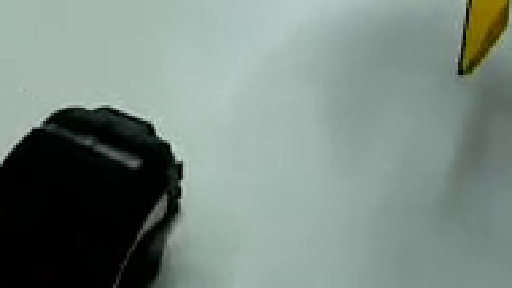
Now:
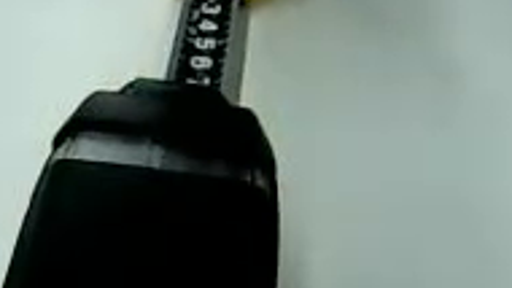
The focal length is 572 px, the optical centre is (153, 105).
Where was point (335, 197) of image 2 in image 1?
[275, 269]
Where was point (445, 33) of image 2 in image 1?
[435, 188]
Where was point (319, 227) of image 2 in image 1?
[252, 283]
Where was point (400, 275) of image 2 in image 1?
out of view
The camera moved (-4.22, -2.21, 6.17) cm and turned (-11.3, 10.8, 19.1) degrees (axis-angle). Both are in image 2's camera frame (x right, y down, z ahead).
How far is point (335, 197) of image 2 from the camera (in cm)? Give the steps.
In image 1: (275, 269)
Lens distortion: too large to triangulate
Depth by eye: about 18.6 cm
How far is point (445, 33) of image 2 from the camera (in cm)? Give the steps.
In image 1: (435, 188)
Lens distortion: too large to triangulate
Depth by eye: about 24.2 cm
